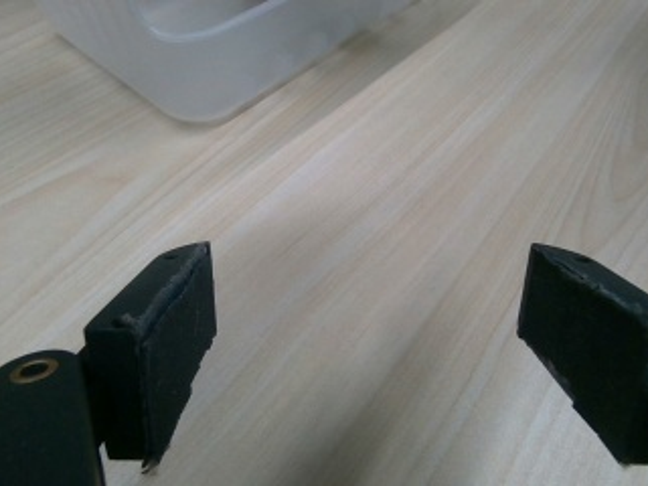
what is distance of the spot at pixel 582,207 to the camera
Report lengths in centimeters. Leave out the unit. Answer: 19.3
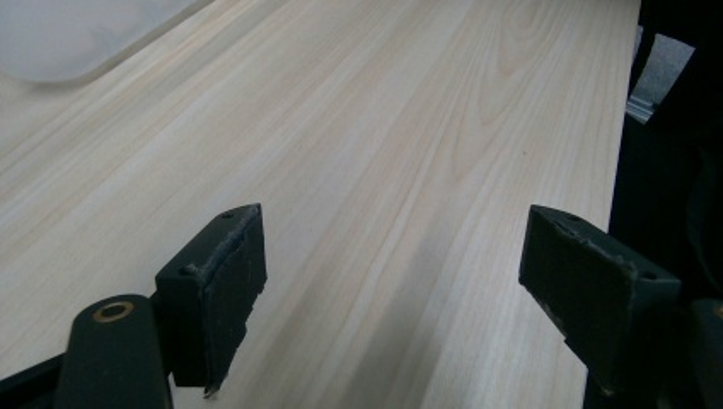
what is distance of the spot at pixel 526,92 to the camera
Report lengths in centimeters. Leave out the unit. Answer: 20.2
